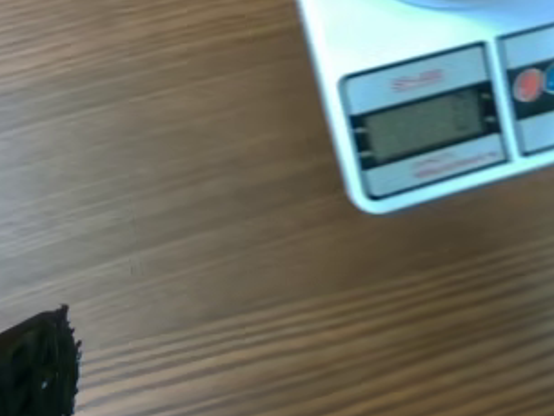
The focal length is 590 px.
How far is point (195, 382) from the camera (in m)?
0.257
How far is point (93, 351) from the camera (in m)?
0.251
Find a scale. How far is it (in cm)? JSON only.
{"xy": [480, 89], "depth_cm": 25.9}
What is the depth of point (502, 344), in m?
0.281
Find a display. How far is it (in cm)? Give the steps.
Location: (436, 122)
Opposite edges: (370, 140), (480, 111)
Size in the image = √((480 - 370)² + (140 - 111)²) = 114 px
True size ≈ 5.1 cm
Distance = focal length · true size / size in the image = 590 · 5.1 / 114 = 26.4 cm
